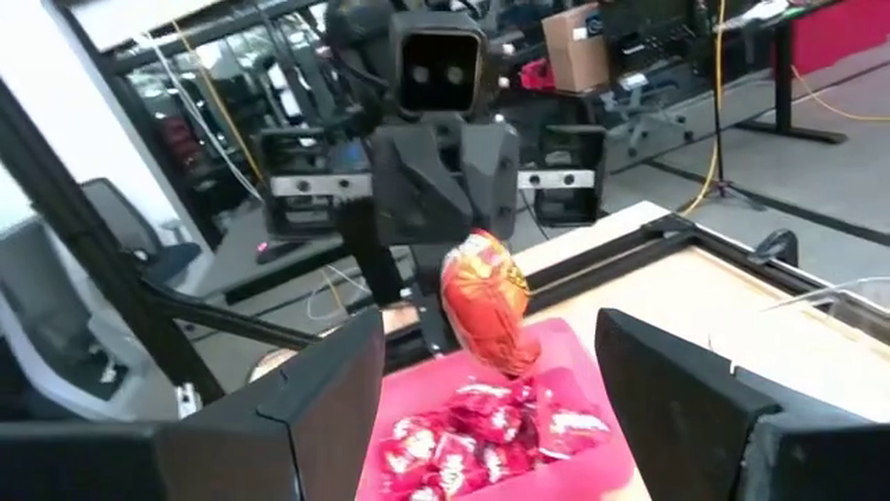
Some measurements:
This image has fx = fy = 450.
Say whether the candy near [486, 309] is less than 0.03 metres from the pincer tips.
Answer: no
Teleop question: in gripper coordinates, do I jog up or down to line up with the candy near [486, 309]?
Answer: down
